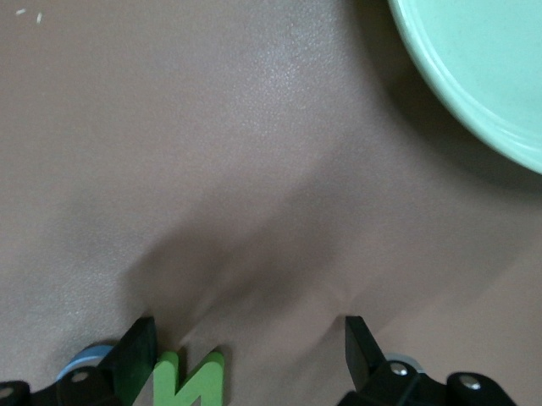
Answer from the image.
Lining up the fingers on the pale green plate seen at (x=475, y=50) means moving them 9.4 centimetres to the right and 12.6 centimetres up.
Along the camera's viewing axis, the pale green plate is 13.4 centimetres out.
